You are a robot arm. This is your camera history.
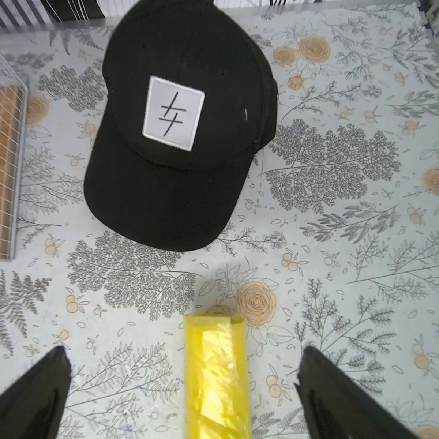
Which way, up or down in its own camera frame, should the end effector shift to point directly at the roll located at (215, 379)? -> down
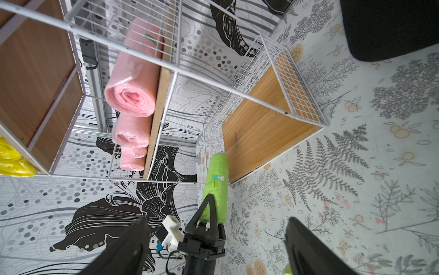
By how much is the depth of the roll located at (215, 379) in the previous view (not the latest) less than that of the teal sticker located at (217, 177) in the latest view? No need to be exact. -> 18 centimetres
